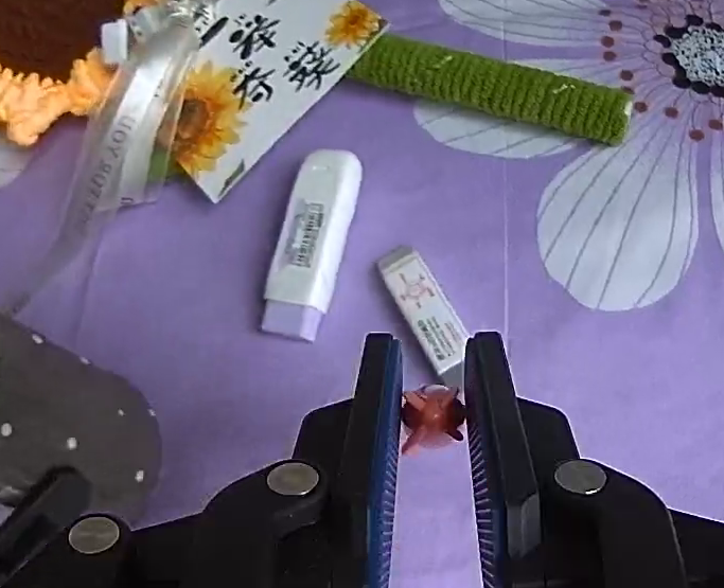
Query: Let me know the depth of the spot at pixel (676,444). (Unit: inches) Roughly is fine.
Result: The depth is 8 in.
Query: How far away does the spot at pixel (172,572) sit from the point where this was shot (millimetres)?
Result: It's 77 mm away.
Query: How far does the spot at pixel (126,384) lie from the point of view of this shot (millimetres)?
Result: 253 mm or so.
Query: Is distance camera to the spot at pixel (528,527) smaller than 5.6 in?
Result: Yep
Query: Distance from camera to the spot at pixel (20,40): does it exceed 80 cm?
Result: Nope
